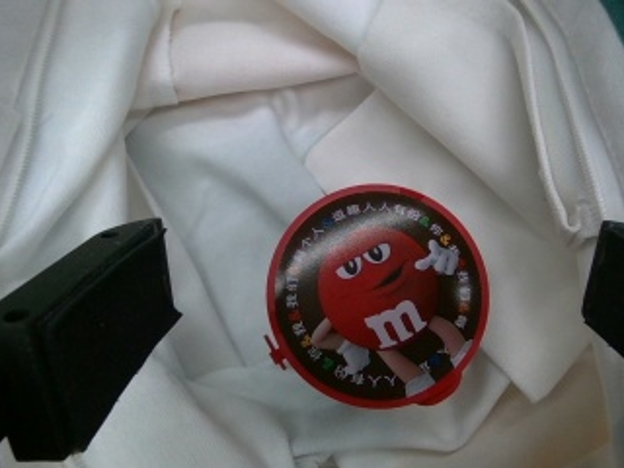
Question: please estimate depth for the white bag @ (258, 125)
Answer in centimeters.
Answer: Its depth is about 21.0 centimeters.

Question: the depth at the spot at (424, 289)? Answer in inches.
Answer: About 4.6 inches.

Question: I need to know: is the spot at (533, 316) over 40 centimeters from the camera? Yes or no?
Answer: no

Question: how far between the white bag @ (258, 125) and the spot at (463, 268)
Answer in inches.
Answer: Close to 5.1 inches.

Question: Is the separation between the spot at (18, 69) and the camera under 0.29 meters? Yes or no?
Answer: yes

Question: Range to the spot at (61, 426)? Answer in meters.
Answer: The camera is 0.066 meters from the spot at (61, 426).

